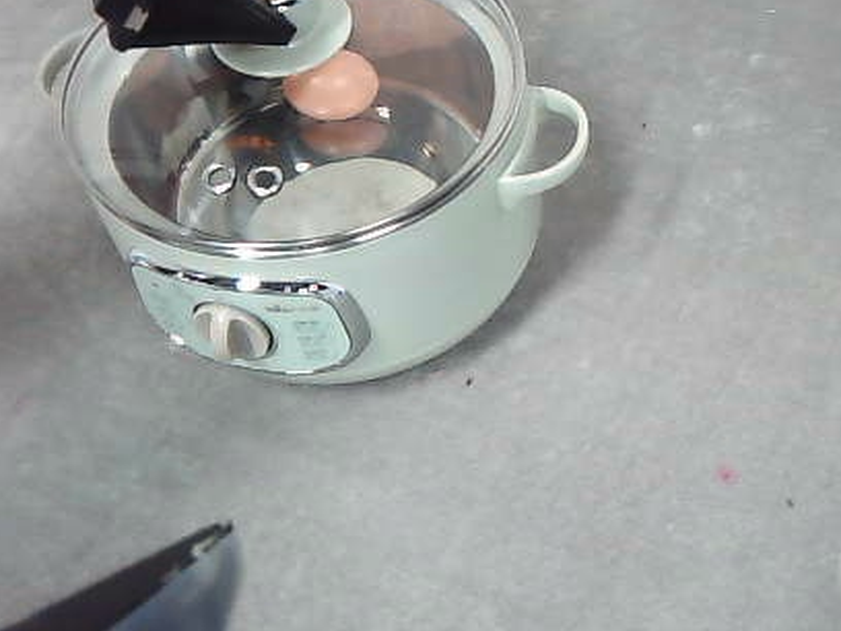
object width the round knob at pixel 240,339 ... 4 centimetres.
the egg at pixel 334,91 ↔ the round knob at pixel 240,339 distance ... 17 centimetres.
